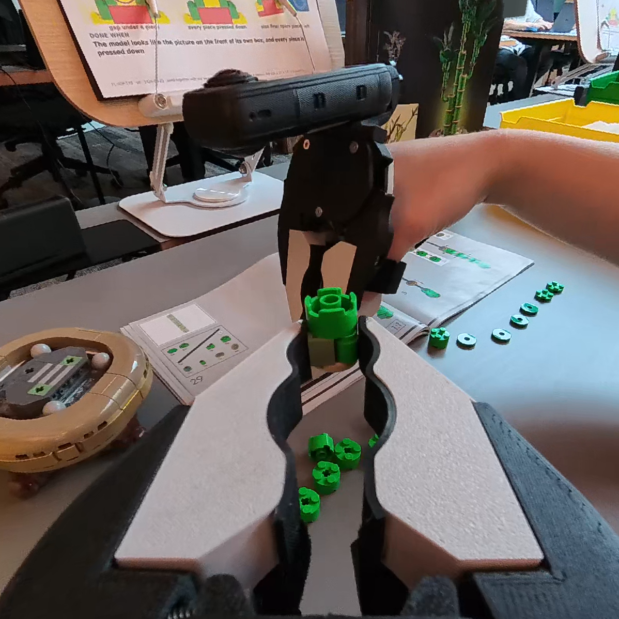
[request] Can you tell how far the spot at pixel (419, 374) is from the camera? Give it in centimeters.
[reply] Around 10.2 centimeters.
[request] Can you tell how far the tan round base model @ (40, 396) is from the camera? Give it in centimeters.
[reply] Around 22.2 centimeters.
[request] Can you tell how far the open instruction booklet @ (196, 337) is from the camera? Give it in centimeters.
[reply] Around 35.2 centimeters.
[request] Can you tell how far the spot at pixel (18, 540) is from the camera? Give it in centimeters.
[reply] Around 21.1 centimeters.
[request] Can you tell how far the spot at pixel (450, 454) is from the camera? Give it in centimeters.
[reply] Around 7.7 centimeters.
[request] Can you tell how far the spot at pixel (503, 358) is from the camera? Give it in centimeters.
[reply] Around 32.2 centimeters.
